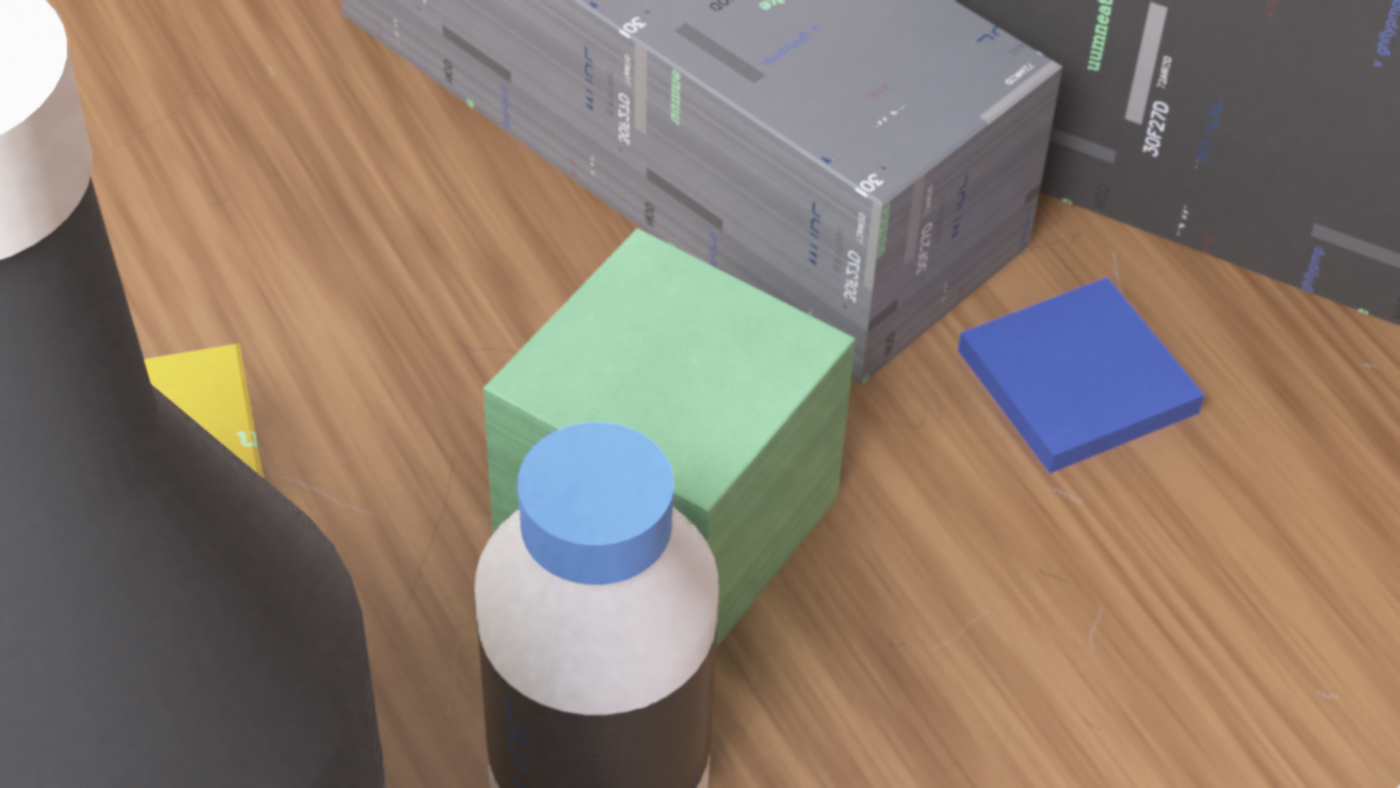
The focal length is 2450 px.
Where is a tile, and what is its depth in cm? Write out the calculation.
Pixel: (1079, 374)
Opposite edges: (998, 405), (1159, 341)
Apparent span = √((1159 − 998)² + (405 − 341)²) = 173 px
Physical span ≈ 4.7 cm
Distance = focal length × physical span ÷ apparent span = 2450 × 4.7 ÷ 173 = 66.6 cm
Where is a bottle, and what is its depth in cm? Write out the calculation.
Pixel: (597, 622)
Opposite edges: (476, 605), (717, 605)
Apparent span = 717 − 476 = 241 px
Physical span ≈ 4.8 cm
Distance = focal length × physical span ÷ apparent span = 2450 × 4.8 ÷ 241 = 48.8 cm
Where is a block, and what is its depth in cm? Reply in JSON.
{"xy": [693, 394], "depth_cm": 54.9}
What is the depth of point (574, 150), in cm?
66.7
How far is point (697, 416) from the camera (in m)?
0.545
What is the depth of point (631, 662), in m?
0.482
